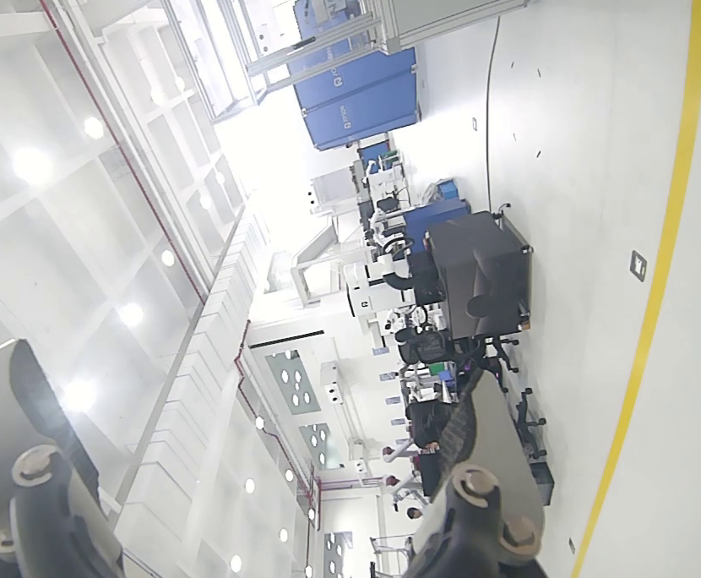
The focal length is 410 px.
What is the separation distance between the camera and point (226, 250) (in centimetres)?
695.5

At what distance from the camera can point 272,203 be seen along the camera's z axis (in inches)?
311.19

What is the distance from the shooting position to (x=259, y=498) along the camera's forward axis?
20.196ft

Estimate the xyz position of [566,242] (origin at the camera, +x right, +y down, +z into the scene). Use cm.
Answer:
(113.3, -23.3, 244.2)

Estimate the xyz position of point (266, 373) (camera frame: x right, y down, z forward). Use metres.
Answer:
(-1.454, 1.480, 6.953)

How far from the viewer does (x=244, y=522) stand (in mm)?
5658

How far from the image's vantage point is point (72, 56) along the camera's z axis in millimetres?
5034

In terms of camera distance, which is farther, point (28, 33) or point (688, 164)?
point (28, 33)

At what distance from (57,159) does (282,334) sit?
422.9 centimetres

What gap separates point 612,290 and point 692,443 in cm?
72.2

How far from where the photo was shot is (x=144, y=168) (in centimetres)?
561.4

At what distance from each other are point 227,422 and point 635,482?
4917mm

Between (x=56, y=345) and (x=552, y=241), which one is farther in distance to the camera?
(x=56, y=345)

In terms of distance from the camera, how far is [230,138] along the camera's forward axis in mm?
7422

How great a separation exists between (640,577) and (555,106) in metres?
2.354

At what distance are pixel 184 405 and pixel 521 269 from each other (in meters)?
3.919

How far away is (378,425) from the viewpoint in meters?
7.481

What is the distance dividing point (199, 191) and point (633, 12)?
6.323m

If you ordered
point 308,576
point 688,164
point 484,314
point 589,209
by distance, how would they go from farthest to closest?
point 308,576 > point 484,314 > point 589,209 > point 688,164

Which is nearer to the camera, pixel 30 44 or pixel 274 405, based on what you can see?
pixel 30 44

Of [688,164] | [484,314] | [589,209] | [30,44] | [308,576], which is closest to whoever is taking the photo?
[688,164]

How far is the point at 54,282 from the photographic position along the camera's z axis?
3.820 m

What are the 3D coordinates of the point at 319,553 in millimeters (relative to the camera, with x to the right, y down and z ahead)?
(-468, 4798, 6771)
